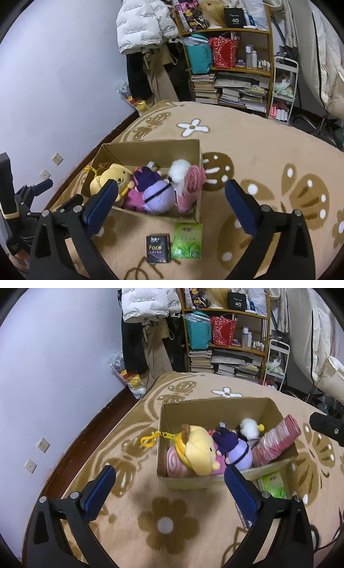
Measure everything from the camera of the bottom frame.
Prompt: From the camera, how far is the surface at (194, 481)?
Response: 6.9 inches

Prompt: how far away is the cardboard box at (277, 414) from the camera in this shot
Response: 8.2 inches

Prompt: How far does the camera sit from the yellow dog plush at (201, 450)?
Response: 6.8 inches

Prompt: In terms of distance from the camera, does the pink swirl cushion at (174, 463) exceed the surface at (121, 487)?
Response: Nope

Prompt: Depth check: which is nearer the camera, the surface at (259, 392) or the white fluffy plush at (249, 429)?
Response: The white fluffy plush at (249, 429)

